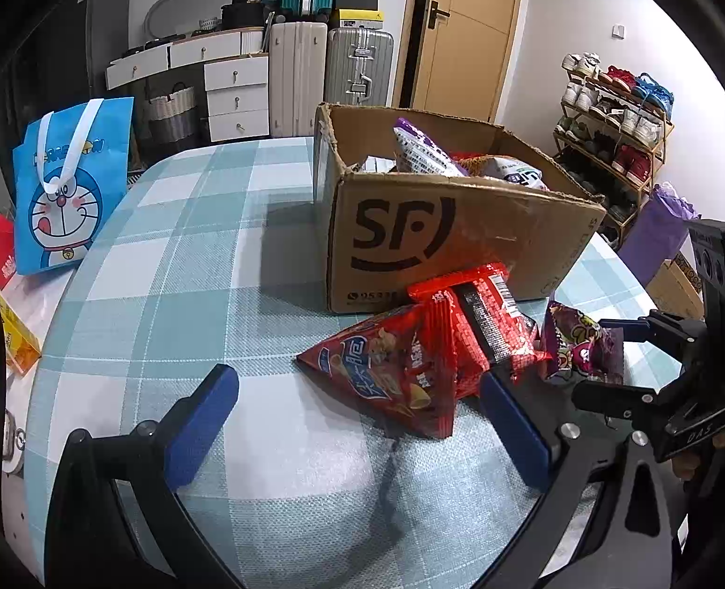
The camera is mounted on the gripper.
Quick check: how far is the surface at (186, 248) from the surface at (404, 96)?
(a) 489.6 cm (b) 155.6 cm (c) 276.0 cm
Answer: c
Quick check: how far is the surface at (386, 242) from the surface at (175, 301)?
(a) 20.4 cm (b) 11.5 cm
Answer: a
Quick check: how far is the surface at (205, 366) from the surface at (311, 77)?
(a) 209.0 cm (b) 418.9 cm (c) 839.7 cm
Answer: a
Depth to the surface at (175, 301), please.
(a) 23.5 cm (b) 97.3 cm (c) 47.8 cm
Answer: a
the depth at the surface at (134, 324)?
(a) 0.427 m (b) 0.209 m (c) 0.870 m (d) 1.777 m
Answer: b
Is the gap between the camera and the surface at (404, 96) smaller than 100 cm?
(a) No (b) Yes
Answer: a
